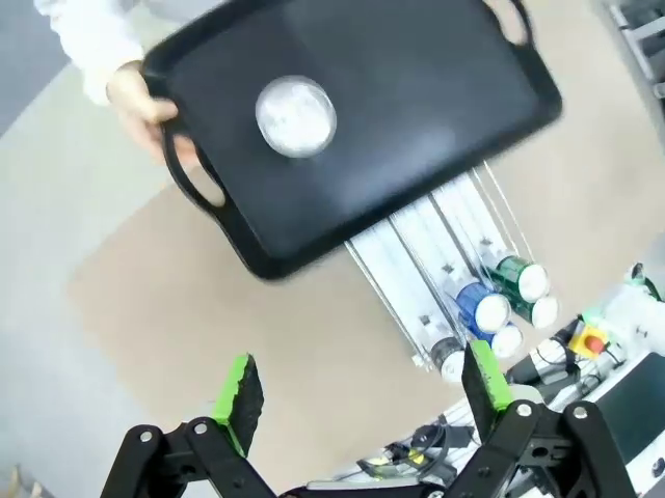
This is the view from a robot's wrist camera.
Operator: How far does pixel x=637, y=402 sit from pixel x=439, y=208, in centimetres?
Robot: Somewhere around 85.9 centimetres.
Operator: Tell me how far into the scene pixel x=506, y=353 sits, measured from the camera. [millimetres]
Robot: About 470 millimetres.
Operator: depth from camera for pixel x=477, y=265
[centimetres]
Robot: Looks like 58.3 centimetres.
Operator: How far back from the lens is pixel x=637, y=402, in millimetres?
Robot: 741 millimetres, roughly.
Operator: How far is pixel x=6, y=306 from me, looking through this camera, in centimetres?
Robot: Its depth is about 115.8 centimetres.
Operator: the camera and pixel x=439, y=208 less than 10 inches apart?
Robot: No.
